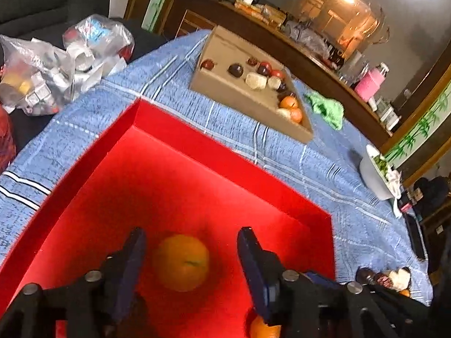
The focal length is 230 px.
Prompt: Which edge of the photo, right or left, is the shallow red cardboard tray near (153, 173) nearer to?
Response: Left

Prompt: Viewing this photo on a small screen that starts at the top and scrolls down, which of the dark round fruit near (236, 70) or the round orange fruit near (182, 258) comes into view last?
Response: The round orange fruit

